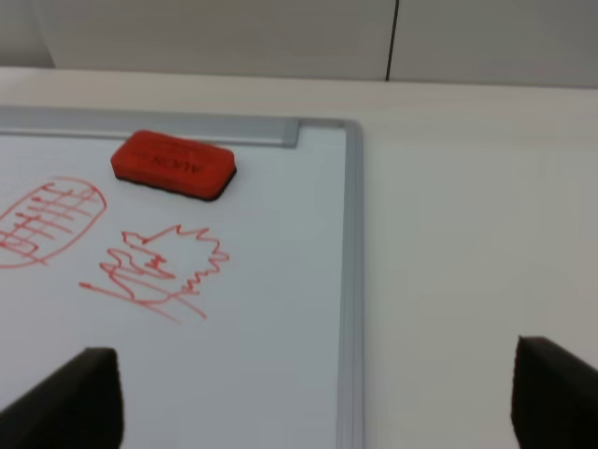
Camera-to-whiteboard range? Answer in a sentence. It's 44.2 cm away.
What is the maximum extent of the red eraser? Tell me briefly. Best guess, 11.0 cm.
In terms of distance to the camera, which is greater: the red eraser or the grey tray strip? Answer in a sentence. The grey tray strip is further away.
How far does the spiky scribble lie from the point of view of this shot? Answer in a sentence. I'd estimate 45.2 cm.
